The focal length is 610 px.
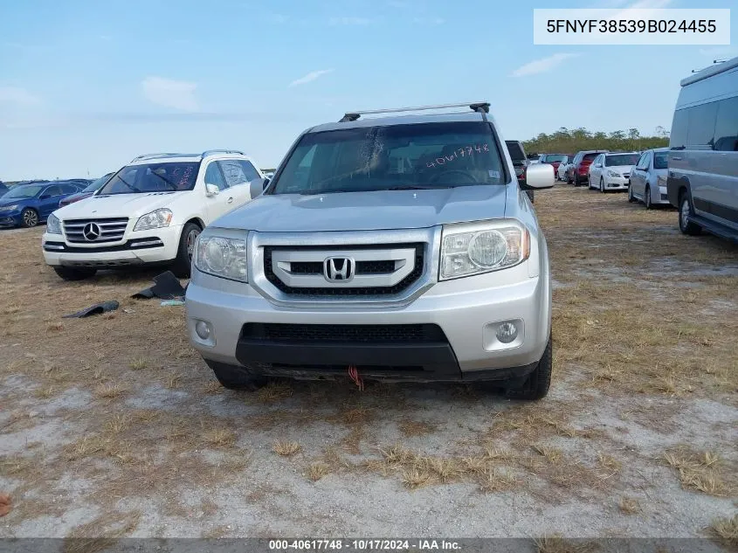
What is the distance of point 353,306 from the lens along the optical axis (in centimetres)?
296

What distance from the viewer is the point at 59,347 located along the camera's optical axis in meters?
5.31

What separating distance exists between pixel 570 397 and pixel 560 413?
0.83 ft

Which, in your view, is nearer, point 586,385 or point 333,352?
point 333,352

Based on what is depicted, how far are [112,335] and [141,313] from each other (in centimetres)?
82

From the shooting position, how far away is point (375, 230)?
299 centimetres

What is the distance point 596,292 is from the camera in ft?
20.9

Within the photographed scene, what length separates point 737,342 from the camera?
4480 mm

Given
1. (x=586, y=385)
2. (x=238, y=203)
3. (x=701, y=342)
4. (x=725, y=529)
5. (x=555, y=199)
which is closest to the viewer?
(x=725, y=529)

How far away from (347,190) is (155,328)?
2.68 metres

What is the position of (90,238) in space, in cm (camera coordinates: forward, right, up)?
(784, -358, 48)

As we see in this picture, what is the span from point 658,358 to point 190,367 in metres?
3.37

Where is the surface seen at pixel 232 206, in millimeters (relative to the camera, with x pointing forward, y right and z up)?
(9227, -2063, 1058)

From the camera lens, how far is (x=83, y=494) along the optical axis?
2836 mm

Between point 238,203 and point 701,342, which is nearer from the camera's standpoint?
point 701,342

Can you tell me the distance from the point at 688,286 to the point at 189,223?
616 cm

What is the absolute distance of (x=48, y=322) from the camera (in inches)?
245

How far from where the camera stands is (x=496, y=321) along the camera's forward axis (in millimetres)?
2908

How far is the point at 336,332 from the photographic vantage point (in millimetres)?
3020

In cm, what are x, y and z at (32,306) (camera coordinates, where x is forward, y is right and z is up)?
(718, -396, -35)

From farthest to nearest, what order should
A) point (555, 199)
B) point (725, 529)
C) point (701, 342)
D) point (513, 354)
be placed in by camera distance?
point (555, 199)
point (701, 342)
point (513, 354)
point (725, 529)

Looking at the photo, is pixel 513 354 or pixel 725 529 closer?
pixel 725 529

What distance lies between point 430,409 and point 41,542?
206 cm
